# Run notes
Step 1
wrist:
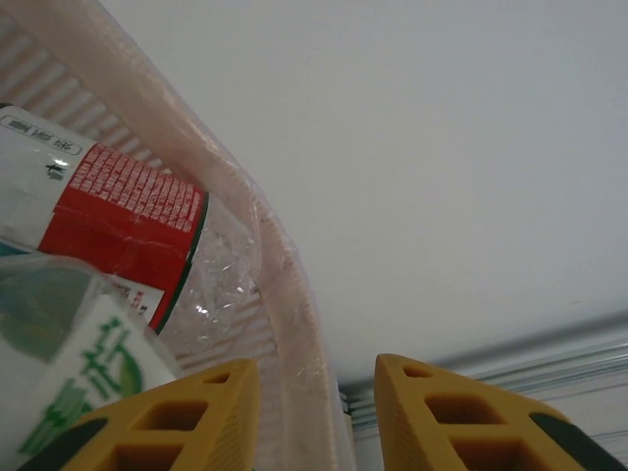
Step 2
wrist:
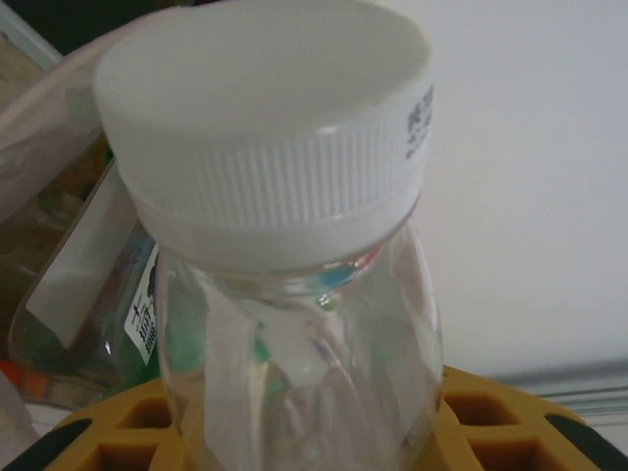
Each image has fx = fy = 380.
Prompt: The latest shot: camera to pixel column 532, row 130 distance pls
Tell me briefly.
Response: Approximately 51.2 centimeters.

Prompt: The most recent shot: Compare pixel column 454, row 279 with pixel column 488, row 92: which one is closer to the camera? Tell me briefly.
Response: Should be pixel column 488, row 92.

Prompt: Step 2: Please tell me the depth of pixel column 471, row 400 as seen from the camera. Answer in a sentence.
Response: It's roughly 7.1 centimeters from the lens.

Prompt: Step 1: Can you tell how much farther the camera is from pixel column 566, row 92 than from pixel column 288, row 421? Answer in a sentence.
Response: Pixel column 566, row 92 is farther by 25.5 centimeters.

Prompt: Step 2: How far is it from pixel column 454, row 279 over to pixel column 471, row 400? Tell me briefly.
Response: About 72.7 centimeters apart.

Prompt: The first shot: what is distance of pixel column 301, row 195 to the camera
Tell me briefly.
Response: 48.6 centimeters.

